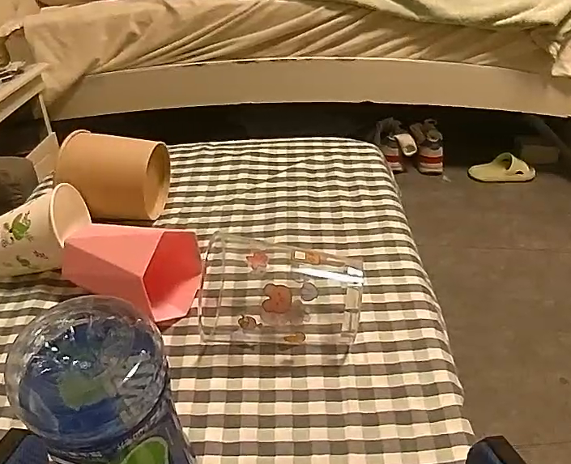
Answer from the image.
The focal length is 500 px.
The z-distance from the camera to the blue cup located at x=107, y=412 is 172 millimeters.
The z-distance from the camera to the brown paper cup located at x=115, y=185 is 411 millimeters.
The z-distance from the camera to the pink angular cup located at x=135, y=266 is 308 millimeters.
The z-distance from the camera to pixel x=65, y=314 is 200 millimeters.
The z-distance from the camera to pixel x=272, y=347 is 320 millimeters.
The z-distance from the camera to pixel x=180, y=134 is 1778 millimeters.
